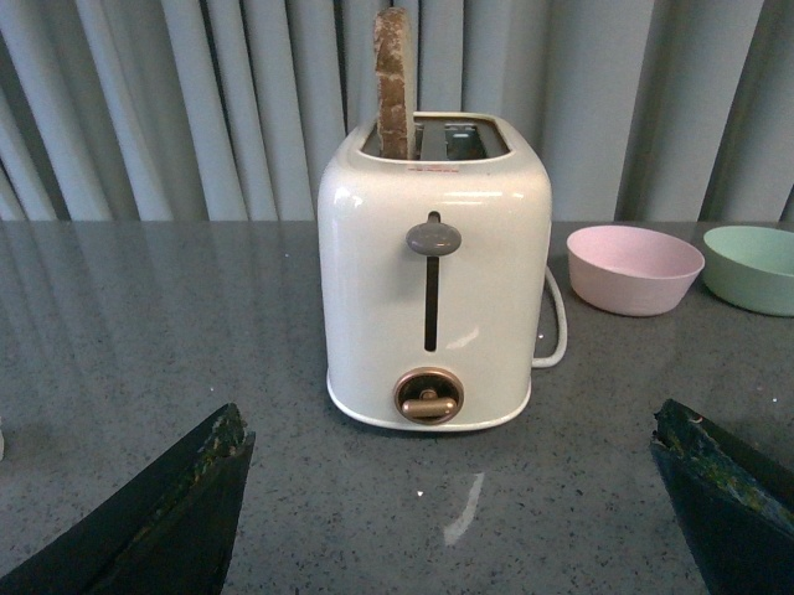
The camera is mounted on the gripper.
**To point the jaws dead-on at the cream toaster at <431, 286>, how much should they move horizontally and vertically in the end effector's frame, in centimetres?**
0.8 centimetres right and 4.5 centimetres down.

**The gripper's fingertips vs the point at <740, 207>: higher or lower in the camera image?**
Lower.

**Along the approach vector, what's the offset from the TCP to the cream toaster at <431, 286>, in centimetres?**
13.8 centimetres.

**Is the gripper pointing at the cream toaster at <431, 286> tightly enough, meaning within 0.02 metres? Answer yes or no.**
No.

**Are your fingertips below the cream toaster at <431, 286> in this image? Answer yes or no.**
Yes.

